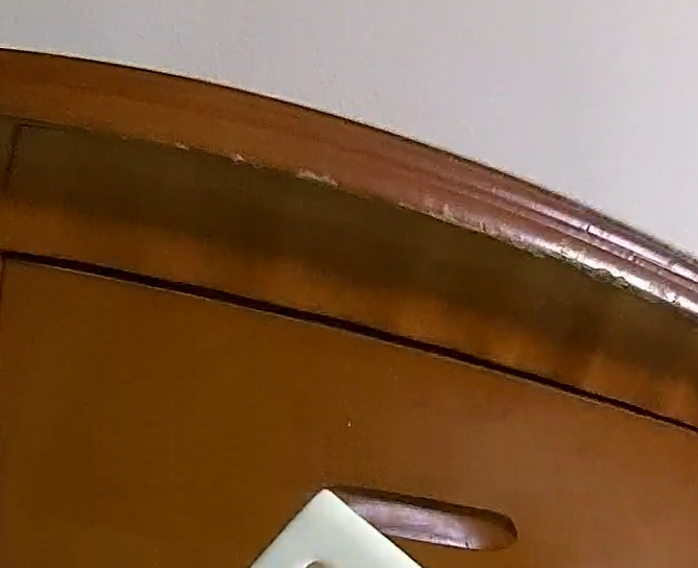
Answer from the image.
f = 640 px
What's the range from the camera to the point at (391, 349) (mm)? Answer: 238
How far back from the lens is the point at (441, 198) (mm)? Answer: 197
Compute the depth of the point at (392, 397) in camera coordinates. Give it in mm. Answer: 243
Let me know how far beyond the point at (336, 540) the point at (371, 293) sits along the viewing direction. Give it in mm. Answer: 128
